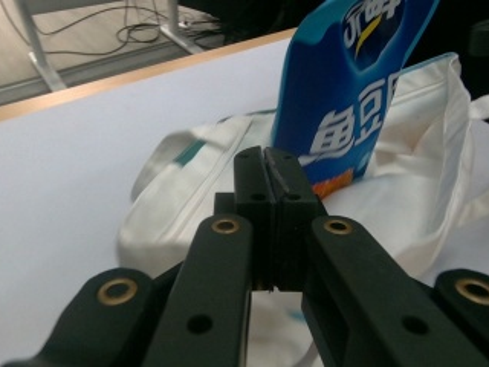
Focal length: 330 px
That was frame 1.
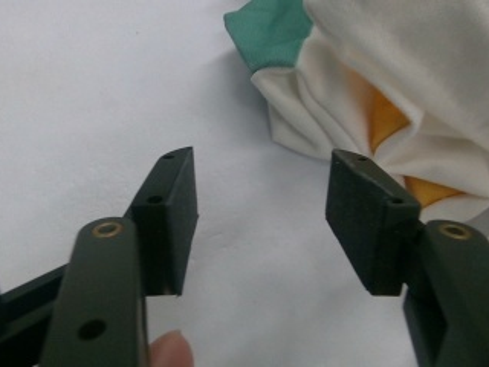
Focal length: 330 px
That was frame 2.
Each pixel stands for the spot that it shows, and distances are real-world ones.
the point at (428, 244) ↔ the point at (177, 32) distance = 174 millimeters
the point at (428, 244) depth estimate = 70 millimeters
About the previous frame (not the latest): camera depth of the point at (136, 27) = 2071 millimeters
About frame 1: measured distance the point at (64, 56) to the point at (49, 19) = 473 millimeters
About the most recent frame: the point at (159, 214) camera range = 78 millimeters
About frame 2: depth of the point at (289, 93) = 139 millimeters
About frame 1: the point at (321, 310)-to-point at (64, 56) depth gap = 1681 millimeters
